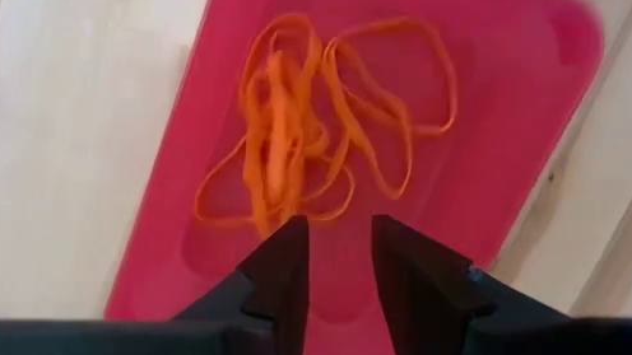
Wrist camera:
<question>At what distance from the camera does the surface at x=83, y=303 appear? (Unit: centimetres) Roughly is fine. Tell me briefly.</question>
<answer>Somewhere near 22 cm.</answer>
<question>distance camera the surface at x=24, y=171
(Unit: centimetres) Roughly is fine. Answer in a sentence.</question>
<answer>The depth is 21 cm.</answer>
<question>From this vantage point, how far off is the surface at x=70, y=244? (Unit: centimetres) Roughly is fine. Tell me briefly.</question>
<answer>22 cm from the camera.</answer>
<question>Now find how far the surface at x=70, y=244 is from the surface at x=570, y=290. (Unit: centimetres) Roughly is fine. Answer in a sentence.</question>
<answer>They're about 27 cm apart.</answer>
<question>How far from the camera would you say the surface at x=312, y=241 is? (Unit: centimetres) Roughly is fine. Tell me briefly.</question>
<answer>Roughly 22 cm from the viewpoint.</answer>
<question>what is distance of the surface at x=75, y=241 to the camera
(Unit: centimetres) Roughly is fine. Answer in a sentence.</question>
<answer>The surface at x=75, y=241 sits about 22 cm away.</answer>
<question>Camera-to-surface at x=570, y=290 range? (Unit: centimetres) Roughly is fine. Tell me briefly.</question>
<answer>Looks like 23 cm.</answer>
<question>The surface at x=24, y=171 from the surface at x=409, y=216, distance? (Unit: centimetres) Roughly is fine. Tell me briefly.</question>
<answer>Estimated: 20 cm.</answer>
